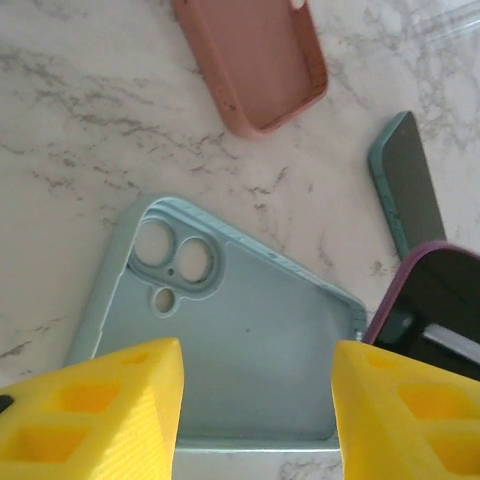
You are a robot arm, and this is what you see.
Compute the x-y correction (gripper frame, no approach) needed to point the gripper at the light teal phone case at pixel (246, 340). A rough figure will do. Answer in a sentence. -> Go 1cm left and 4cm down.
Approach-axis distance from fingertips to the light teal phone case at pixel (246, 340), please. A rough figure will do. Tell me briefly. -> 5cm forward.
